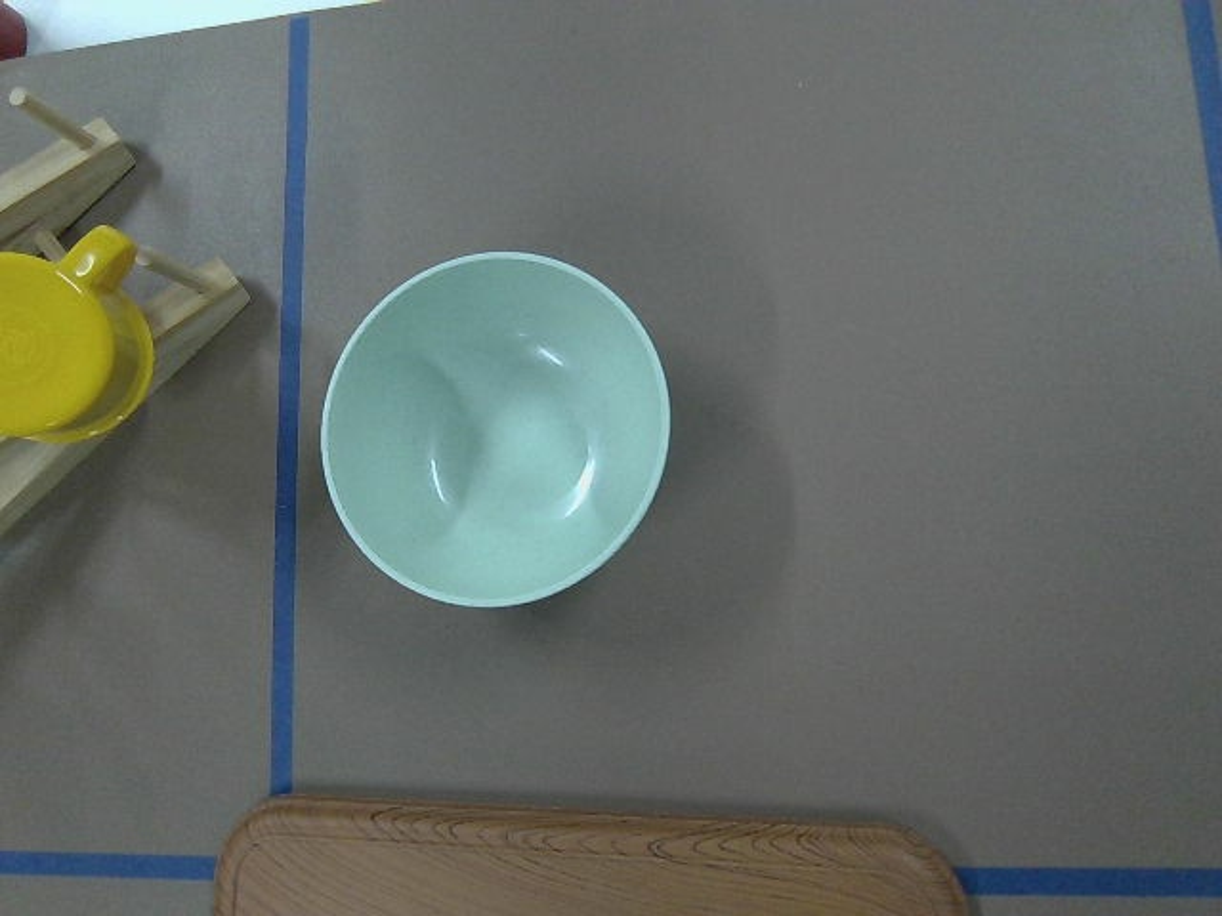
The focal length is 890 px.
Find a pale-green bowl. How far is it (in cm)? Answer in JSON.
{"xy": [499, 405], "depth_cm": 38.3}
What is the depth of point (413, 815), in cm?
36.1
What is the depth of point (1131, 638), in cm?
33.5
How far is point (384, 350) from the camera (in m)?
0.356
